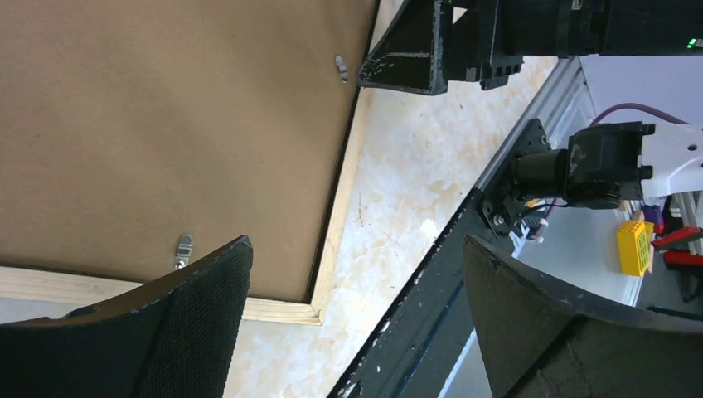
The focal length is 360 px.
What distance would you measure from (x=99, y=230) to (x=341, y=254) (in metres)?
0.178

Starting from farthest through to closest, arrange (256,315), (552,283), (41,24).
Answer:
(256,315) → (41,24) → (552,283)

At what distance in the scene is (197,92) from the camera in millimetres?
243

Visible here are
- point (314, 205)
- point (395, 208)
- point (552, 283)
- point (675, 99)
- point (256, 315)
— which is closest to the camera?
point (552, 283)

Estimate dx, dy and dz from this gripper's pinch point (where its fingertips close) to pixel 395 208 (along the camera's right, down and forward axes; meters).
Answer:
(0.037, -0.010, 0.209)

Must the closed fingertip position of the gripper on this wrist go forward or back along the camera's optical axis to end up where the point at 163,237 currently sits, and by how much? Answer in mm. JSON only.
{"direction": "forward", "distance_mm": 80}

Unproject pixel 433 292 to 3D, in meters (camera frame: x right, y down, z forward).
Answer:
(0.083, 0.101, 0.389)

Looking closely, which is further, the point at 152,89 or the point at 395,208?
the point at 395,208

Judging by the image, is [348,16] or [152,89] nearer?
[152,89]

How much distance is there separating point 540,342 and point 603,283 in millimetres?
767

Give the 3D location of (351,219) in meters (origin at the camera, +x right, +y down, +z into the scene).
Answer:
(-0.005, 0.018, 0.324)

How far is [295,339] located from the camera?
11.32 inches

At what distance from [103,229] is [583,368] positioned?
24.0cm

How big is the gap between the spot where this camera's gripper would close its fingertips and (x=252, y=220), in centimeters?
14.1

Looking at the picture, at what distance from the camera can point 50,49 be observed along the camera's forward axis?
0.641ft

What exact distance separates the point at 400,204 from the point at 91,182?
25.3cm

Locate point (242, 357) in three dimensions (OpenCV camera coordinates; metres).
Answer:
(-0.084, 0.116, 0.261)

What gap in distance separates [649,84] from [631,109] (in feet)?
0.173

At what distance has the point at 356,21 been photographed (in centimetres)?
32.8

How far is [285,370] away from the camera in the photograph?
282 millimetres

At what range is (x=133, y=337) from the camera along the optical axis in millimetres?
70

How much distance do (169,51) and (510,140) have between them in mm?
420

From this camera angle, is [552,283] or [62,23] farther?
[62,23]

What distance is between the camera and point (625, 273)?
0.766 metres

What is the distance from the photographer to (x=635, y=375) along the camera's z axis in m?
0.057

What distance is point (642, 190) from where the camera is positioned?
14.05 inches

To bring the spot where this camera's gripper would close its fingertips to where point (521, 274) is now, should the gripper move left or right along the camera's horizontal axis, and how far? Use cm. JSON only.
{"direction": "right", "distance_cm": 4.6}
